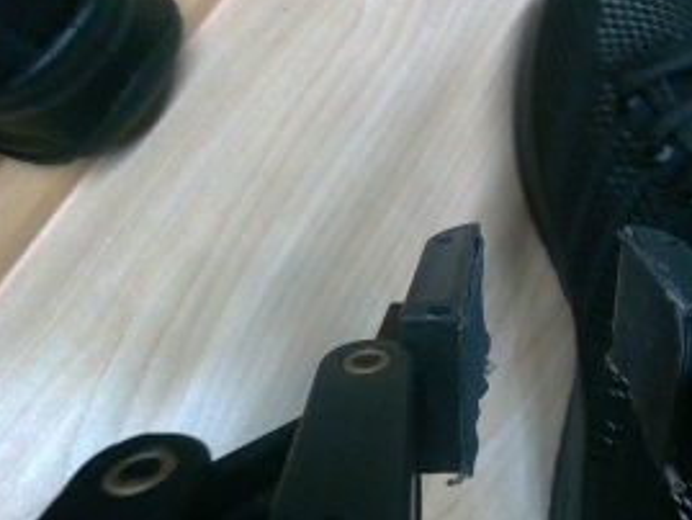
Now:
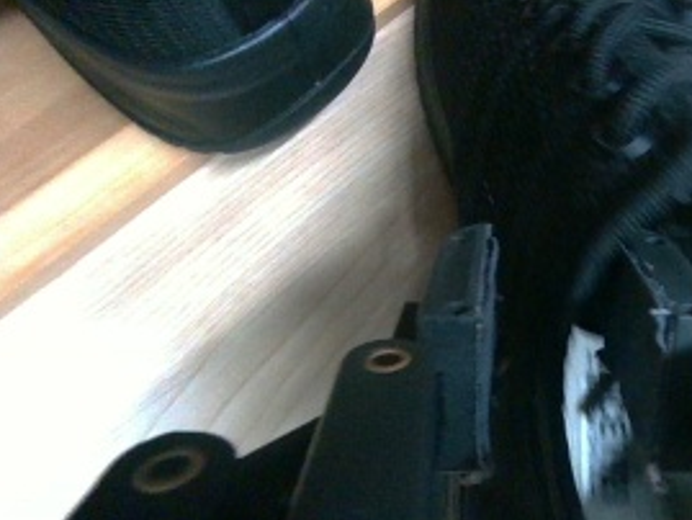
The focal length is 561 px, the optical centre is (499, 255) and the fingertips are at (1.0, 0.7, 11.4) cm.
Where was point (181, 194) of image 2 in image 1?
[72, 205]
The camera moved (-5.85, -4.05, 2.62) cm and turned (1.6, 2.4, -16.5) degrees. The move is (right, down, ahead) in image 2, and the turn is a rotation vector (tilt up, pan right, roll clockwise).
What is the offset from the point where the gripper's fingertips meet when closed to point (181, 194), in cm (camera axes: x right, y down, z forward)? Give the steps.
In image 1: (72, 205)
Lens distortion: small
Without the rotation = (72, 205) rotated by (-1.6, -2.4, 16.5) degrees = (67, 93)
Disparity in x = 67 - 181 = -114 px
Pixels from centre = 67 - 499 = -432 px
Depth = (focal length × move right - pixels from centre × move ahead) / disparity = (561 × (-5.85) - (-432) × 2.62) / (-114) = (-3281.85 - (-1131.84)) / (-114) = -2150.01 / (-114) = 18.9 cm
Right of the camera = (x - centre x) × depth / focal length = (181 - 499) × 18.9 / 561 = -10.7 cm
Down from the camera = (y - centre y) × depth / focal length = (194 - 255) × 18.9 / 561 = -2.1 cm
Offset = (right, down, depth) - fingertips = (-10.7, -2.1, 18.9) - (1.0, 0.7, 11.4) = (-11.7, -2.8, 7.5) cm
Would closing now pinch that exact spot? no
